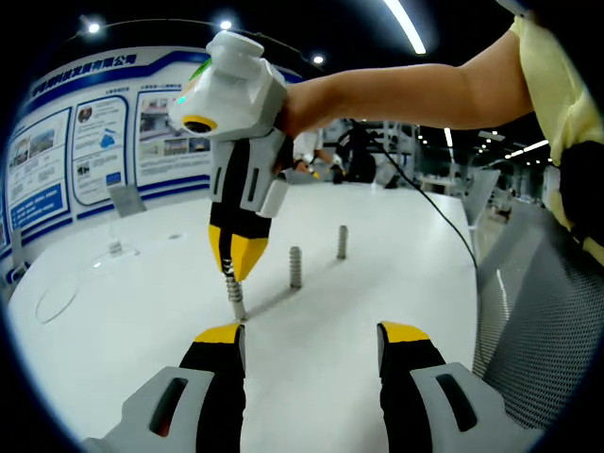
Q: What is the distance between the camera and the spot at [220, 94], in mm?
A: roughly 91mm
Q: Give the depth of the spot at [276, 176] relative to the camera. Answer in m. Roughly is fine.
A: roughly 0.14m
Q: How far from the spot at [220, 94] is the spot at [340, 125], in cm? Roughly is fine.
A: roughly 315cm
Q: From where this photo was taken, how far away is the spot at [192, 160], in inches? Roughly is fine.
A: roughly 71in
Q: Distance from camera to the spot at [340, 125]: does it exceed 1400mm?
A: yes
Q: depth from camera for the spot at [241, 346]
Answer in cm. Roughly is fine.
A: roughly 9cm
